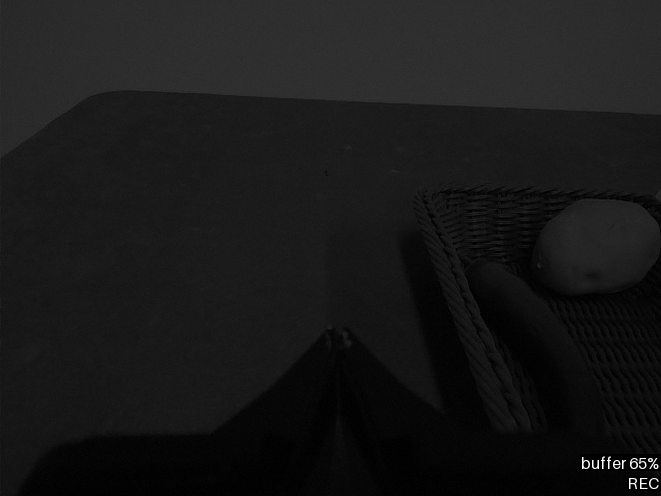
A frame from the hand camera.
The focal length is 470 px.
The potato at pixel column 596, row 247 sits 0.29m from the camera.
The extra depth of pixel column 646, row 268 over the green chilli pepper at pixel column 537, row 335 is 0.05m.
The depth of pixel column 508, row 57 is 0.71m.
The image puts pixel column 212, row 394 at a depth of 0.26m.
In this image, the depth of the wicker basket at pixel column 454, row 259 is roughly 0.27m.
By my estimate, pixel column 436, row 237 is 0.29m from the camera.
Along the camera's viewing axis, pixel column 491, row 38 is 0.69m out.
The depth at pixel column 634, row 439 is 0.23m.
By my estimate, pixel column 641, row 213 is 0.32m from the camera.
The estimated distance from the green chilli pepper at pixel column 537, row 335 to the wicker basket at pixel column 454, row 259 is 0.06m.
